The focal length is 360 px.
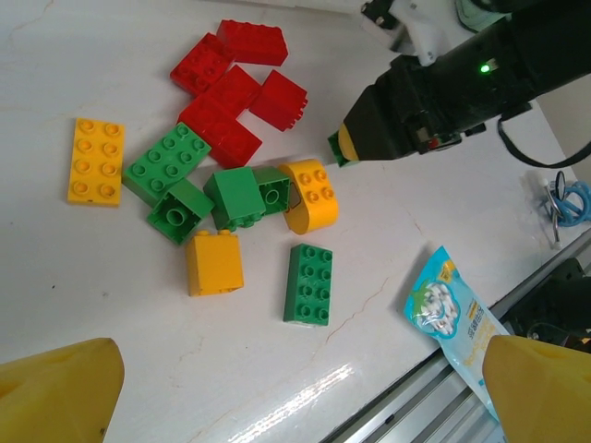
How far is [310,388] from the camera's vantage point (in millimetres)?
291

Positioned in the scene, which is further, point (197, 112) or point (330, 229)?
point (330, 229)

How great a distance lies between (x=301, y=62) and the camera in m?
0.391

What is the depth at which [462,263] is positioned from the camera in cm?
42.1

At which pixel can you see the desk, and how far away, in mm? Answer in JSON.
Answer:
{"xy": [112, 323], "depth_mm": 239}

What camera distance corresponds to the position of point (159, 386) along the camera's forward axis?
0.790ft

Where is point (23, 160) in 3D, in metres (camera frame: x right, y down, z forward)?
(-0.183, -0.041, 0.241)

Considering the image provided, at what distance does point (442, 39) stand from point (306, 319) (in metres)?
0.238

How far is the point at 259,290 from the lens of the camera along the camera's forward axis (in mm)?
294

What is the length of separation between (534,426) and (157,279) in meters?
0.237

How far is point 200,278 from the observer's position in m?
0.244

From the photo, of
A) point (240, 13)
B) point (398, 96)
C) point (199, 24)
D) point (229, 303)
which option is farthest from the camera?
point (240, 13)

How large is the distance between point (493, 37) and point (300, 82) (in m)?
0.201

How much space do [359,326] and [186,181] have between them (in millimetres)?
197

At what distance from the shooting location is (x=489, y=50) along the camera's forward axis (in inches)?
8.76

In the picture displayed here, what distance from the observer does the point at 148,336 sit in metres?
0.246

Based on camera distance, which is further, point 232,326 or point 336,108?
point 336,108

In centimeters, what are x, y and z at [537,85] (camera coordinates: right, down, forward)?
(14.6, -8.2, 21.7)
